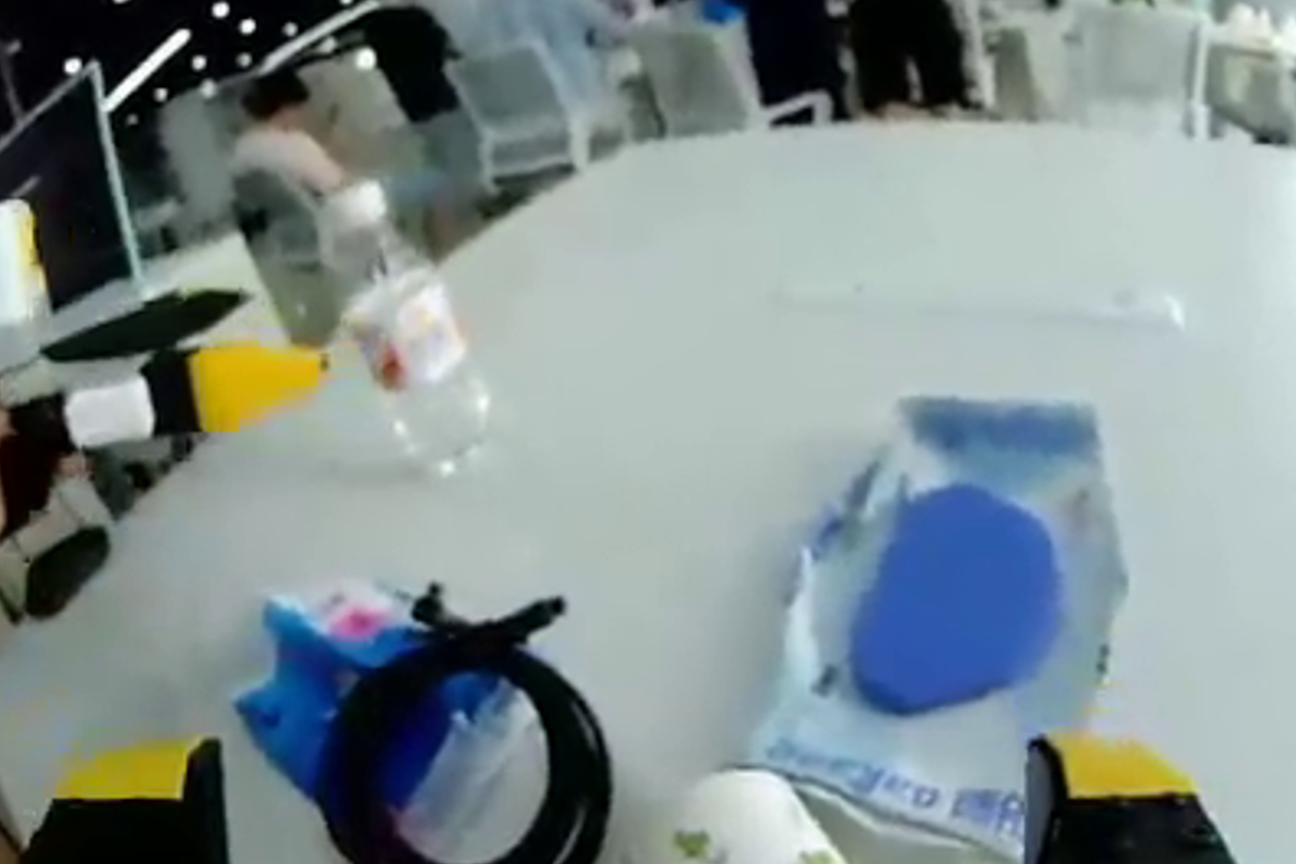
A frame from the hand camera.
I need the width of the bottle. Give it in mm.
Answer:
~54 millimeters.
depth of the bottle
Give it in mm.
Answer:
~354 millimeters.
